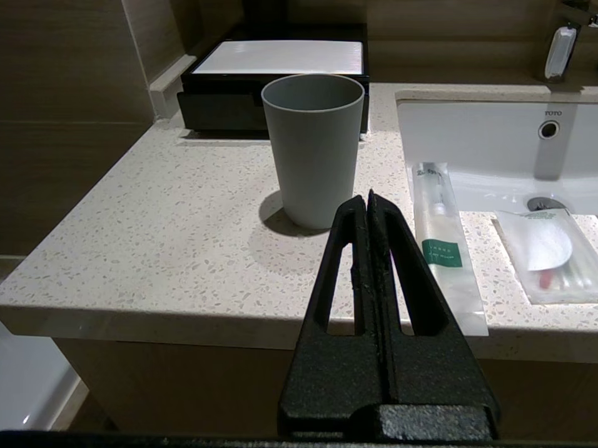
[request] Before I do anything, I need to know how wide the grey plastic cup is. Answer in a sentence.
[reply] From the image, the width of the grey plastic cup is estimated at 2.6 in.
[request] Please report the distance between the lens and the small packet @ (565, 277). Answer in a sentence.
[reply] The estimated depth of the small packet @ (565, 277) from the camera is 11.8 in.
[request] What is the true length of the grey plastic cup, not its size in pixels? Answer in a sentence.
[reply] A ruler laid along the grey plastic cup would read about 5.0 in.
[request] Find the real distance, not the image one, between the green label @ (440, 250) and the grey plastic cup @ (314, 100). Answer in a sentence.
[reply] The actual distance between the green label @ (440, 250) and the grey plastic cup @ (314, 100) is close to 6.4 in.
